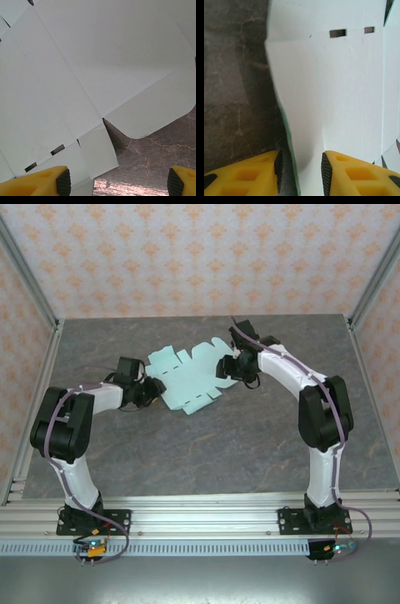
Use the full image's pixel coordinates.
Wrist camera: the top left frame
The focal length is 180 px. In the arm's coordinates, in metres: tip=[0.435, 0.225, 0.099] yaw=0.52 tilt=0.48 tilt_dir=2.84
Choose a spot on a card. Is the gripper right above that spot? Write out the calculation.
Card: at (107, 59)
Where the gripper would land: (146, 135)
Offset right in the image ≈ -0.038 m
Offset up in the image ≈ 0.073 m
Image right, in the arm's axes = (cos(yaw), sin(yaw)) = (cos(0.52), sin(0.52)) = (0.868, 0.497)
Image up, in the arm's axes = (-sin(yaw), cos(yaw)) = (-0.497, 0.868)
Move = offset right × image right + offset up × image up = -0.038 × (0.868, 0.497) + 0.073 × (-0.497, 0.868) = (-0.069, 0.044) m
Target = tip + move = (0.435, 0.225) + (-0.069, 0.044) = (0.366, 0.269) m
Length of the move = √((-0.069)² + 0.044²) = 0.082 m
Lined up (within 0.02 m)? 0.082 ≥ 0.02, so no
